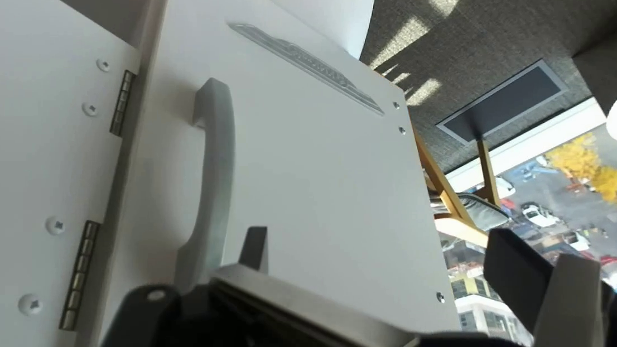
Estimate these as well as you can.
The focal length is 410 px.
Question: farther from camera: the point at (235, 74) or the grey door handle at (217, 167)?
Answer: The point at (235, 74).

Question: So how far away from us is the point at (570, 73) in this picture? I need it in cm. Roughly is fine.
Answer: About 141 cm.

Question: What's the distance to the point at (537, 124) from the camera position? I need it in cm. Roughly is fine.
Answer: About 163 cm.

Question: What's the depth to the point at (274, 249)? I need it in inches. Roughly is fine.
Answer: About 9 in.

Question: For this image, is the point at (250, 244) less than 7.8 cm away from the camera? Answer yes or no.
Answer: No.

